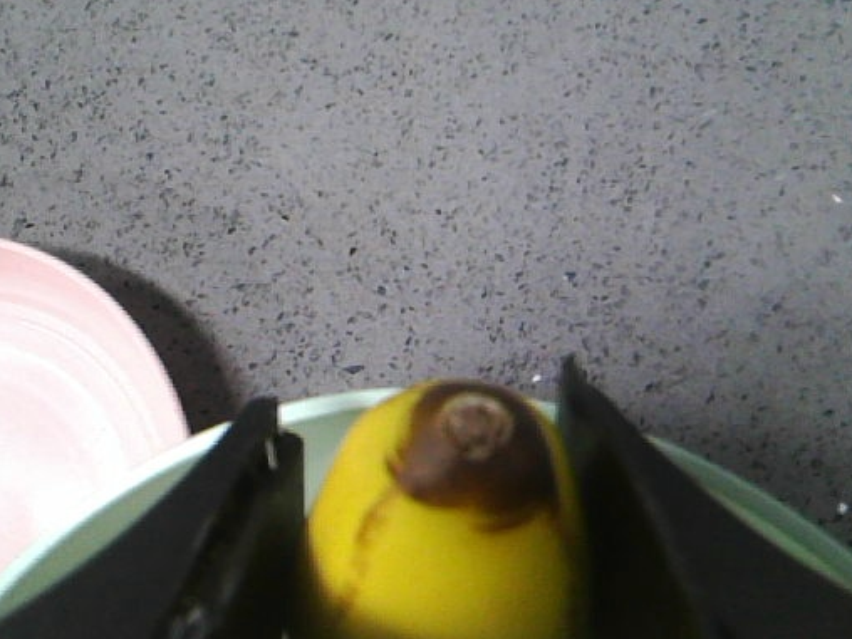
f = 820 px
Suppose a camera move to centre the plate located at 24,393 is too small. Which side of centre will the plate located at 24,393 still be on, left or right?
Left.
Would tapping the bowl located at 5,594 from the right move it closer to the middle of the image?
No.
